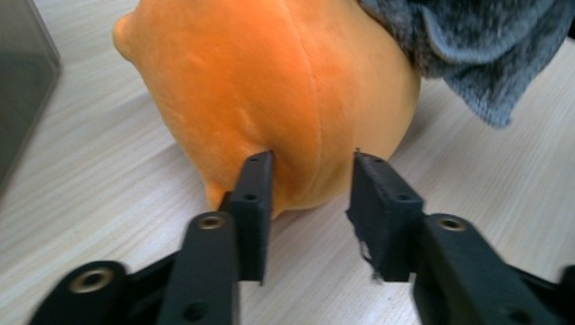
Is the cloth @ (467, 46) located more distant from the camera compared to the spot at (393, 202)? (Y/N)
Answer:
Y.
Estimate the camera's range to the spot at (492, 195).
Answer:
18 centimeters.
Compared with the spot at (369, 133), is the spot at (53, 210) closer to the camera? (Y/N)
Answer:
N.
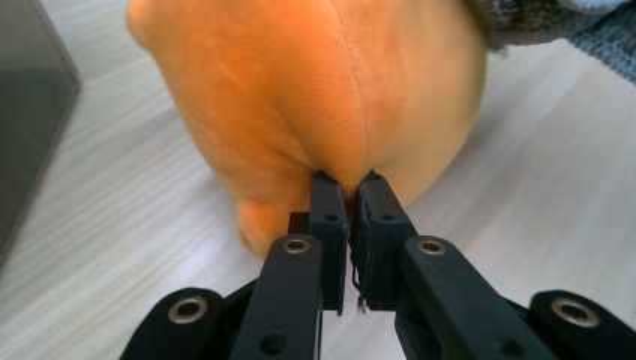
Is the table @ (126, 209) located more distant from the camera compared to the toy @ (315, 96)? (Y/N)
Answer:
Y.
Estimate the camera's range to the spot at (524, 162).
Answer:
19 centimeters.
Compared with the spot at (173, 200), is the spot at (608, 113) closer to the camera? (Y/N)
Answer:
N.
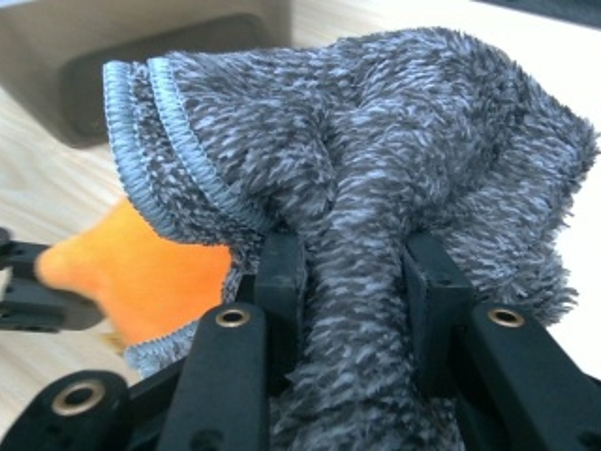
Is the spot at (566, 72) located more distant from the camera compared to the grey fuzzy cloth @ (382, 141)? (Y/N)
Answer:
Y.
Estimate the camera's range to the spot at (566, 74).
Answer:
32 centimeters.
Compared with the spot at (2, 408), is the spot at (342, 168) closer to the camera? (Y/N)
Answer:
Y.
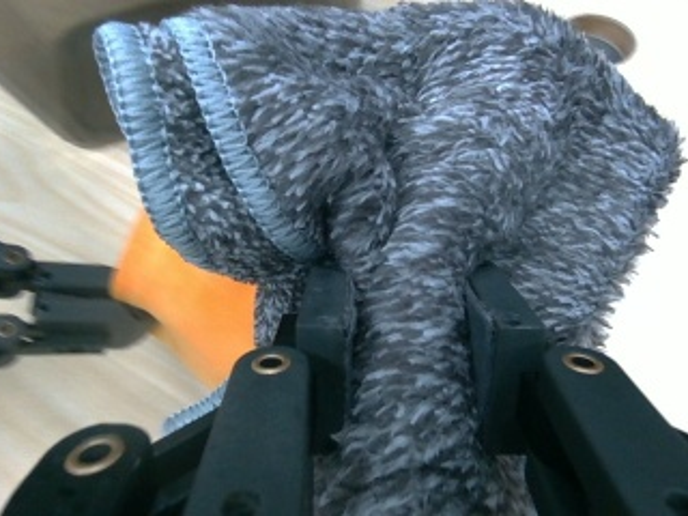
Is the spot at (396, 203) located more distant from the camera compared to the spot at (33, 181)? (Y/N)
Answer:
N.
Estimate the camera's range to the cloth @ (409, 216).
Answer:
9 centimeters.
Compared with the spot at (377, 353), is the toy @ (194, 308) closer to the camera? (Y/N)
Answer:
N.
